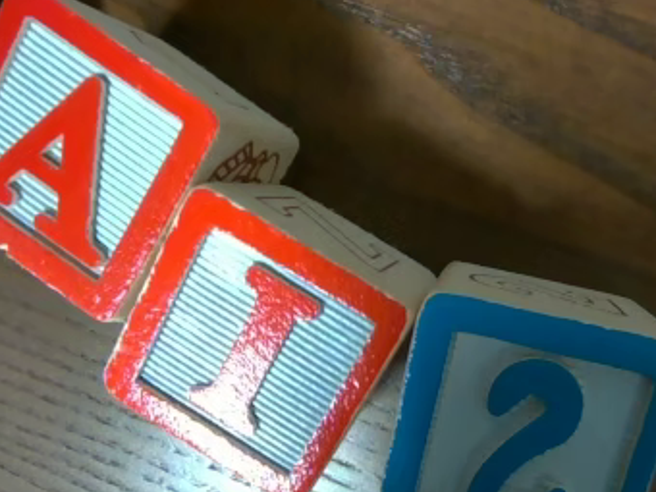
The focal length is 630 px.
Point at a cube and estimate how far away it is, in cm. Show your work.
Pixel: (278, 303)
Edge pixels: (156, 265), (368, 393)
Size in the image = √((368 - 156)² + (393 - 265)²) = 248 px
Physical size ≈ 3.0 cm
Distance from the camera = focal length × physical size / size in the image = 630 × 3.0 / 248 = 7.6 cm
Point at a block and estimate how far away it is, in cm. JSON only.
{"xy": [548, 367], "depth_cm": 6.8}
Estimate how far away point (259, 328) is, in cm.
7.5
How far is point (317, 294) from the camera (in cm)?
7.3
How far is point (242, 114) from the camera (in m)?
0.08
